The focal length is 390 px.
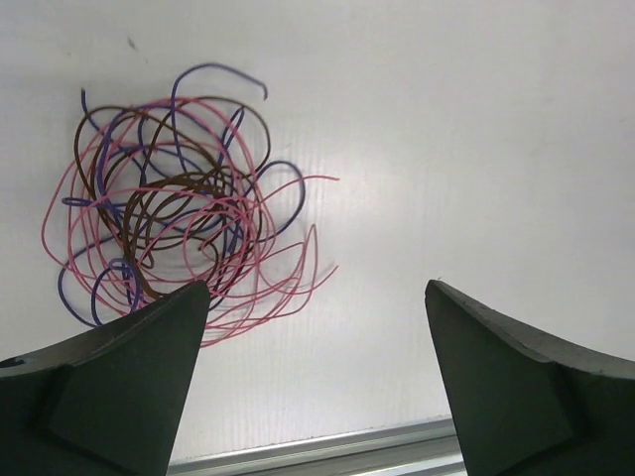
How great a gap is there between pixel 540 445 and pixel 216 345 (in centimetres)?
22.3

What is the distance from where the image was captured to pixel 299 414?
292mm

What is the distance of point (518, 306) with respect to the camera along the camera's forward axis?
33.6 centimetres

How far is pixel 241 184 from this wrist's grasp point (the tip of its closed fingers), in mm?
122

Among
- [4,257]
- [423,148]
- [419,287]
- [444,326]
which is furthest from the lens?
[419,287]

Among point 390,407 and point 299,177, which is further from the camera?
point 390,407

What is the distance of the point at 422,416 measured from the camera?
0.328m

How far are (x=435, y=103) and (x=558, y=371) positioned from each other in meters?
0.246

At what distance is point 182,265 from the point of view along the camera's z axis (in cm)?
24.7

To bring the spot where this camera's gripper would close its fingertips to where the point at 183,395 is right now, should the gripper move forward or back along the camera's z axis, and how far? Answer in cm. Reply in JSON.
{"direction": "back", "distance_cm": 2.7}

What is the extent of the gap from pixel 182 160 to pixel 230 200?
3.7 cm

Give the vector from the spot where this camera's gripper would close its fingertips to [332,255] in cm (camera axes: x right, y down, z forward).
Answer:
(1.1, -0.9, 12.6)

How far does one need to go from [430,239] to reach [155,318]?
0.764 ft

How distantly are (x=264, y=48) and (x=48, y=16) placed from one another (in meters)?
0.115

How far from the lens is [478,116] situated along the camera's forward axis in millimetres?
289

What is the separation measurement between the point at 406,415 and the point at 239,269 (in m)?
0.190

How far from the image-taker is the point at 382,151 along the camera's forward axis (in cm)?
27.2

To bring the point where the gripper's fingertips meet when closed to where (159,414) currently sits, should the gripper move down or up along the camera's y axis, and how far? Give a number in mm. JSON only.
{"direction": "down", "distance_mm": 29}

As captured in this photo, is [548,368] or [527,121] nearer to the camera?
[548,368]

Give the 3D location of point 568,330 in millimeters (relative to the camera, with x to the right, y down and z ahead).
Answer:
(231, 81, 359)

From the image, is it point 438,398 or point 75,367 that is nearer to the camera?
point 75,367

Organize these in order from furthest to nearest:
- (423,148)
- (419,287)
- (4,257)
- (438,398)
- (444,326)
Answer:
(438,398) → (419,287) → (423,148) → (4,257) → (444,326)

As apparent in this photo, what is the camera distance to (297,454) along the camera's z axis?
11.79 inches

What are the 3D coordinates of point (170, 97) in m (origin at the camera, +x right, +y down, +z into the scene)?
(-0.088, -0.086, 0.227)

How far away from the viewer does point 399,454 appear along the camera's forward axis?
0.330 metres

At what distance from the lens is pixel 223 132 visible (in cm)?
23.9

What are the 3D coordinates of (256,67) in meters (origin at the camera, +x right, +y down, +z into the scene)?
(-0.039, -0.108, 0.238)
